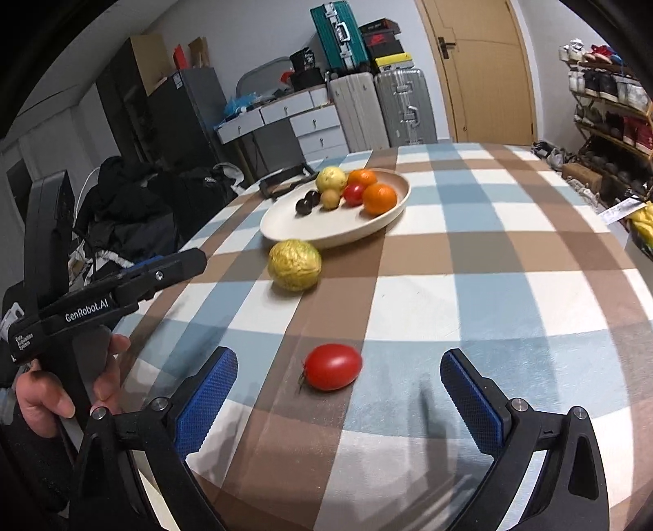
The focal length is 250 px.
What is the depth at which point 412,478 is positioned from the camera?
9.9 centimetres

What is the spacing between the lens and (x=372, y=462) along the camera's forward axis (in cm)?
11.2

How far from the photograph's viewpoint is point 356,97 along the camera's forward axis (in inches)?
58.46

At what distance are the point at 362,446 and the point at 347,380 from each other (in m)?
0.04

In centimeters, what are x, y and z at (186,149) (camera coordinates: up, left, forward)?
(133.0, 150.9, 190.6)

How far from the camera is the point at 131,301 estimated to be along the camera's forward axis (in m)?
0.13

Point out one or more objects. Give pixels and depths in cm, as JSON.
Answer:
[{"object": "fruit-laden cream plate", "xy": [282, 222], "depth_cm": 35.2}, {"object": "wrinkled yellow fruit", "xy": [294, 264], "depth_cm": 21.0}, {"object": "small oval red tomato", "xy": [332, 367], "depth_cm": 14.6}, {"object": "checked tablecloth", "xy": [510, 286], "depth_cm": 17.2}]

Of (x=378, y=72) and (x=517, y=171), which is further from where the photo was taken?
(x=378, y=72)

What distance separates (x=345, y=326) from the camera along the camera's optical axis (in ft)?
0.64

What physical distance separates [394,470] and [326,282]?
0.572 feet

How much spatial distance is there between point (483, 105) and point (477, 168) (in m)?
2.55

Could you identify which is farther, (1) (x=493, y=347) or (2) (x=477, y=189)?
(2) (x=477, y=189)

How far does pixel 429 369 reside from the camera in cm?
14.7

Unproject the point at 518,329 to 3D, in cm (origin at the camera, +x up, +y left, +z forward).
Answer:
(-3.3, -13.0, 14.4)

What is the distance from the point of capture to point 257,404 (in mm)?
159

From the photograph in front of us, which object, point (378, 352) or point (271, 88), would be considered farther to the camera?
point (271, 88)

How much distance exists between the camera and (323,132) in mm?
1768

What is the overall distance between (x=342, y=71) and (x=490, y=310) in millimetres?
2086
